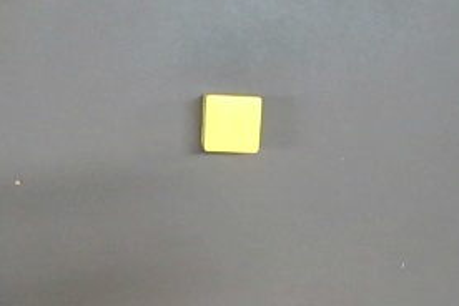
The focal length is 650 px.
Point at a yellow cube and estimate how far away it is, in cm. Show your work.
Position in the image: (231, 123)
Endpoints: (200, 123), (261, 123)
Span in the image = 261 - 200 = 61 px
True span: about 5.5 cm
Distance = focal length * true span / span in the image = 650 * 5.5 / 61 = 58.6 cm
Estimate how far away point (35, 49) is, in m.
0.590
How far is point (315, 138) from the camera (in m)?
0.624
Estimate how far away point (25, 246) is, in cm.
63.1
